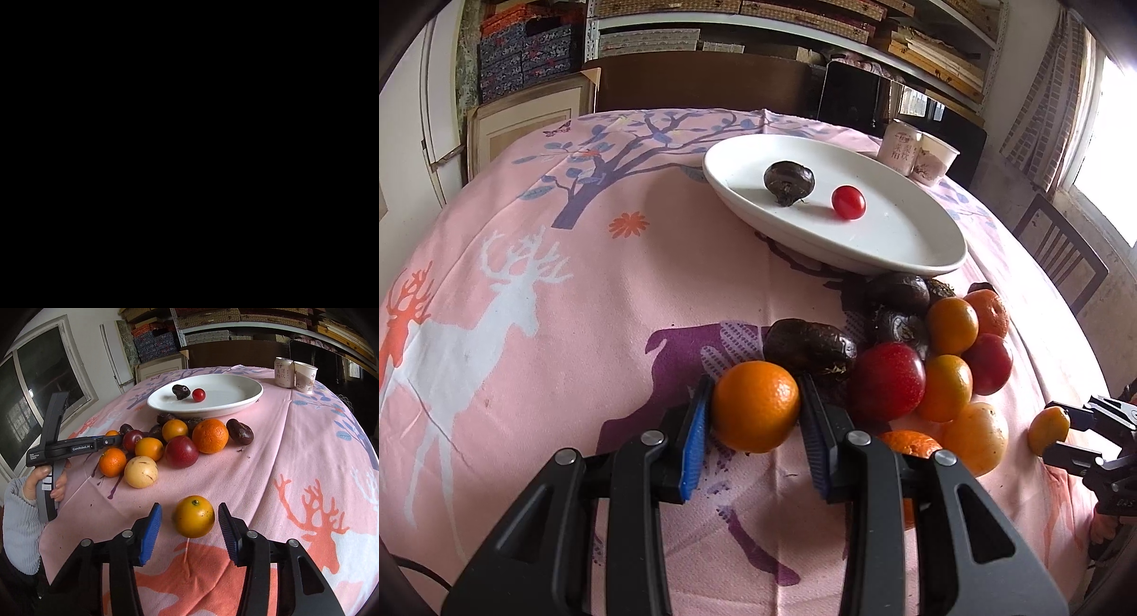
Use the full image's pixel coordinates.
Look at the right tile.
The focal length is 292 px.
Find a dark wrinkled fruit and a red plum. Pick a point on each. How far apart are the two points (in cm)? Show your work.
Dark wrinkled fruit: pixel (808, 345), depth ≈ 12.0 cm
Red plum: pixel (886, 382), depth ≈ 11.5 cm
Offset across the image ≈ 3.9 cm
Depth offset = 12.0 - 11.5 = 0.5 cm
Straight-line distance = sqrt(offset across the image^2 + depth offset^2) = sqrt(3.9^2 + 0.5^2) = 3.9 cm
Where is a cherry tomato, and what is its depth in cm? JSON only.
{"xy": [848, 202], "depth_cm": 22.9}
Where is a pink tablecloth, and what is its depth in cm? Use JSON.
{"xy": [568, 293], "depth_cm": 15.4}
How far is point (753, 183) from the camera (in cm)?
26.0
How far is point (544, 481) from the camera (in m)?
0.051
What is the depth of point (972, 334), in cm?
14.2
